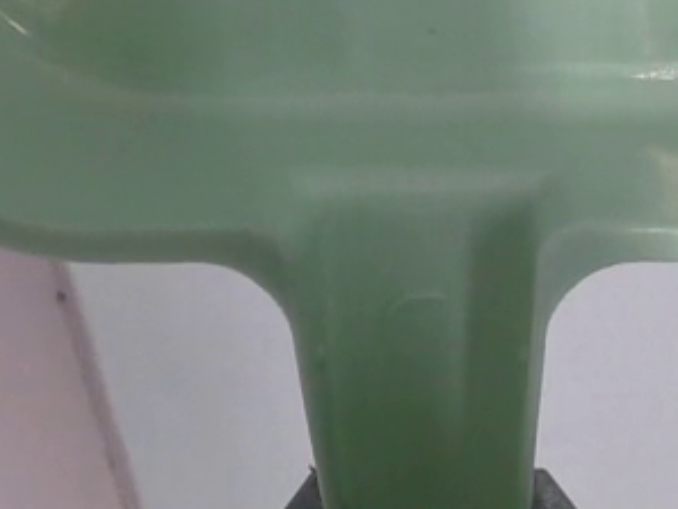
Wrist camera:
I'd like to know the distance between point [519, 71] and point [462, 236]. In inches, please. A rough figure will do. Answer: Around 1in
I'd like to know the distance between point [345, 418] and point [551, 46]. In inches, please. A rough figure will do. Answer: Around 2in
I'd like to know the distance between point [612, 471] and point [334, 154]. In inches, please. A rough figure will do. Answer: Around 9in
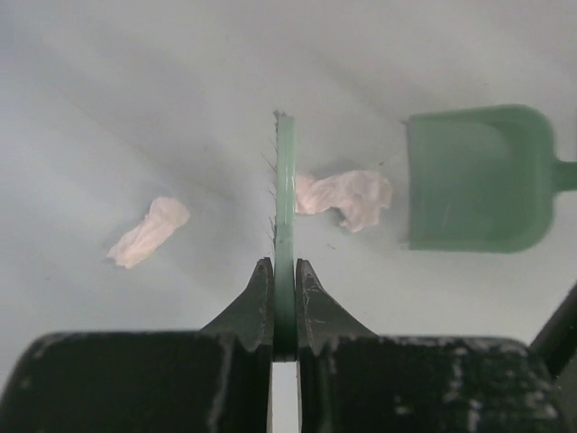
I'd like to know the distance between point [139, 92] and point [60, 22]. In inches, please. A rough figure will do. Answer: Around 4in
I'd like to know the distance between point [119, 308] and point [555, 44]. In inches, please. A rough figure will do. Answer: Around 21in
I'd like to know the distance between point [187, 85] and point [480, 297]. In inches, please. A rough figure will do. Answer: Around 15in
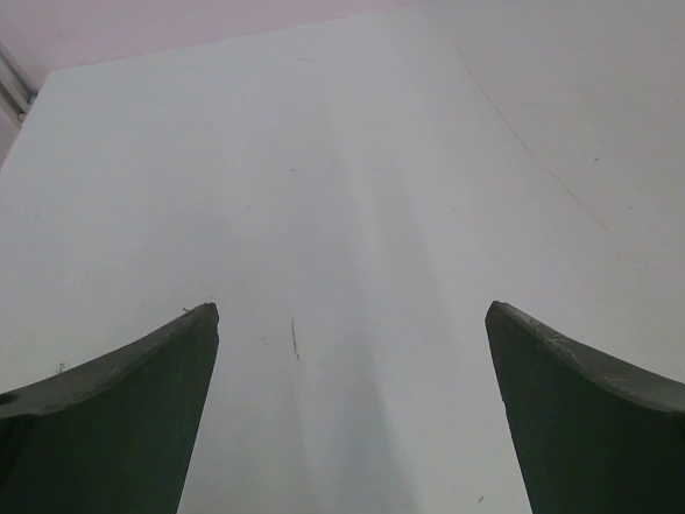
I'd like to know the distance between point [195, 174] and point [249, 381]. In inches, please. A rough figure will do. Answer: Around 7in
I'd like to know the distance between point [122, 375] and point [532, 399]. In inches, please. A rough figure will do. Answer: Around 4in
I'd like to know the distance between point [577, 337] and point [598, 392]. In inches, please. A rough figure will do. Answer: Around 7in
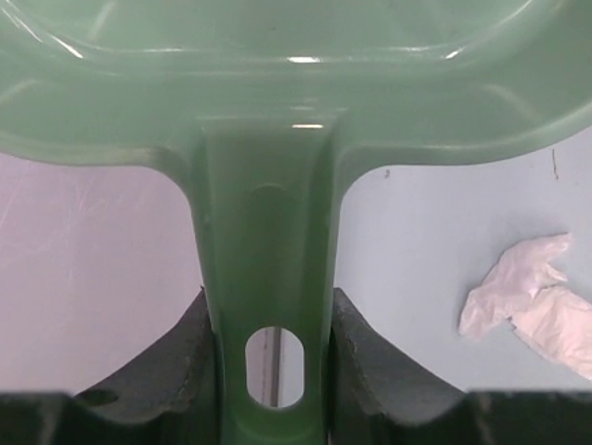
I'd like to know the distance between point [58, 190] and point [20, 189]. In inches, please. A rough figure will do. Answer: Around 1in
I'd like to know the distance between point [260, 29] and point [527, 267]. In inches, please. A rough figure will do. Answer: Around 14in
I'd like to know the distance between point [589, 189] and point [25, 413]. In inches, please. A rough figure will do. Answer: Around 17in
